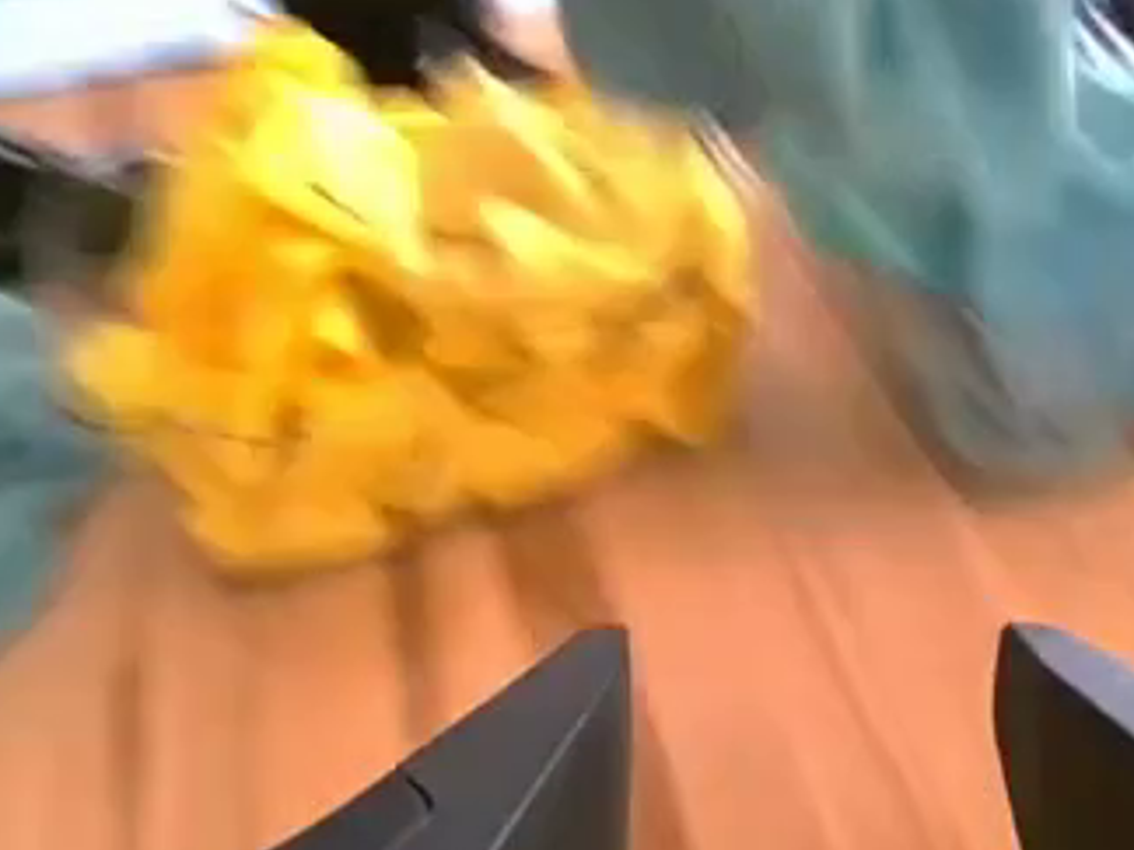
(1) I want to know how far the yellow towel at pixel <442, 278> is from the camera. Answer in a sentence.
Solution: I'd say 15.6 inches.
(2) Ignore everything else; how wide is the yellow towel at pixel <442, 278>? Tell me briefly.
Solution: Close to 9.0 inches.
